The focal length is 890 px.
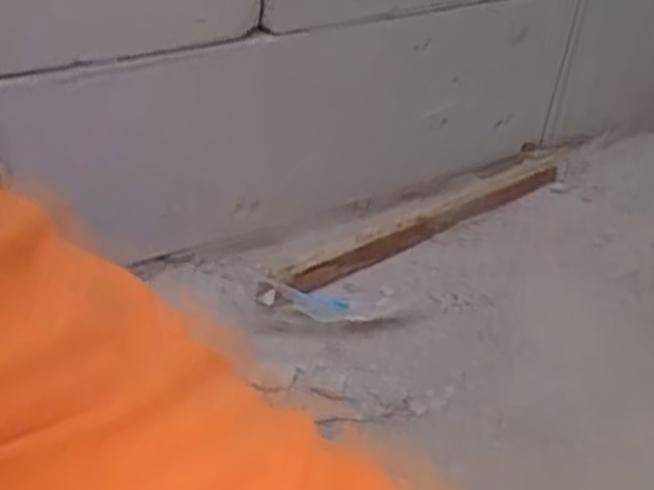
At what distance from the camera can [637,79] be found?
1068 mm

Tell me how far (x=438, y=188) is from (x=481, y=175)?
5.7 centimetres

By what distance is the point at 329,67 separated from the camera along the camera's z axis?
85.2cm

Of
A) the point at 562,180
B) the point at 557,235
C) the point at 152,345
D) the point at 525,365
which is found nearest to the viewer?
the point at 152,345

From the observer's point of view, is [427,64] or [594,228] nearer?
[427,64]

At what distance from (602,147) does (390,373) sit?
1.634ft

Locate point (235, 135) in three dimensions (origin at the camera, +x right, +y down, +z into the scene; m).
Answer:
(-0.084, -0.101, 0.826)

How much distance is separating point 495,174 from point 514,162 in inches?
1.87

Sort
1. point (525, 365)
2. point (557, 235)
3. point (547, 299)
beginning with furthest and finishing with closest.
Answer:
point (557, 235) > point (547, 299) > point (525, 365)

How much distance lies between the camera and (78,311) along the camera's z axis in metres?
0.212

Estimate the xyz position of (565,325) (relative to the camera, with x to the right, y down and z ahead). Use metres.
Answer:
(0.218, 0.074, 0.807)

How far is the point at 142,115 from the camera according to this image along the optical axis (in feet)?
2.480

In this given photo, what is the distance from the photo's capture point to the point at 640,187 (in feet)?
3.412

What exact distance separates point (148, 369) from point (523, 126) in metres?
0.803

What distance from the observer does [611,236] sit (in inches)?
36.92

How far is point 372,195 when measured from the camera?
95.7 centimetres

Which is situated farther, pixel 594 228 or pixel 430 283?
pixel 594 228

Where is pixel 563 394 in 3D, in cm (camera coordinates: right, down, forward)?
(19.4, 12.3, 72.4)

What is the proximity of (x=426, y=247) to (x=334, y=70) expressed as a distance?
199 mm

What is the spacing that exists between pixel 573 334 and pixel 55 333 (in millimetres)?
659

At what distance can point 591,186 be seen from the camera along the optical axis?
40.98 inches

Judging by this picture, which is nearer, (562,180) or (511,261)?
(511,261)

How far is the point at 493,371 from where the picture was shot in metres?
0.762
